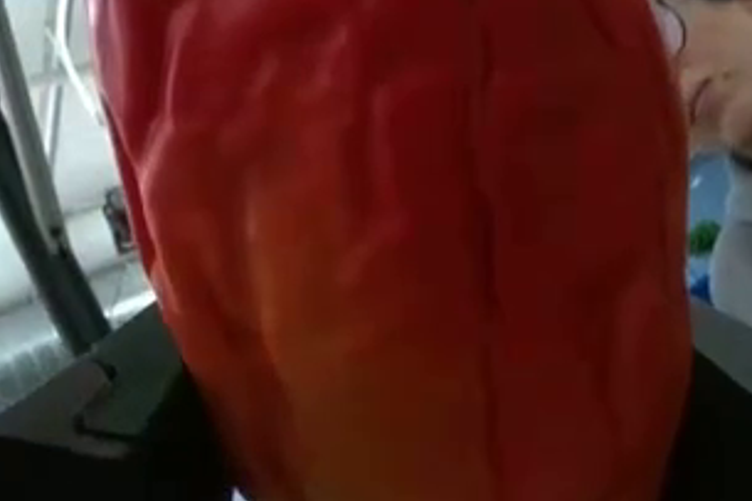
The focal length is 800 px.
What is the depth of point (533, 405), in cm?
7.1
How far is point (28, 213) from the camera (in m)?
0.697
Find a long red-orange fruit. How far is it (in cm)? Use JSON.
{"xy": [393, 102], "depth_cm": 6.4}
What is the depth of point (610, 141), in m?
0.066
